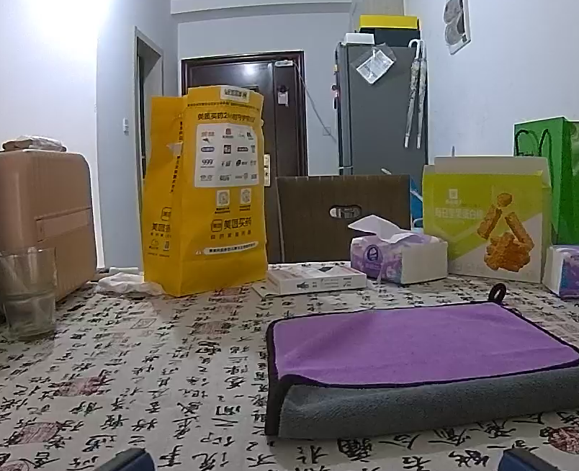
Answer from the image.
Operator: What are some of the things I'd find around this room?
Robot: Suitcase, paper bag, tissues, boxes, towel, fridge, umbrella
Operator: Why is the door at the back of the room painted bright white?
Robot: The door at the back isn't white; it's dark brown.
Operator: Which is the more distant of the yellow bag @ (205, 194) and the folded towel @ (423, 352)?
Robot: yellow bag
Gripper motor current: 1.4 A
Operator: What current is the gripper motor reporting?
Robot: The gripper motor is reporting a current of 1.4 A.
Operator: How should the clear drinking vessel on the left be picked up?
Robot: Gently, by its sides, without squeezing hard
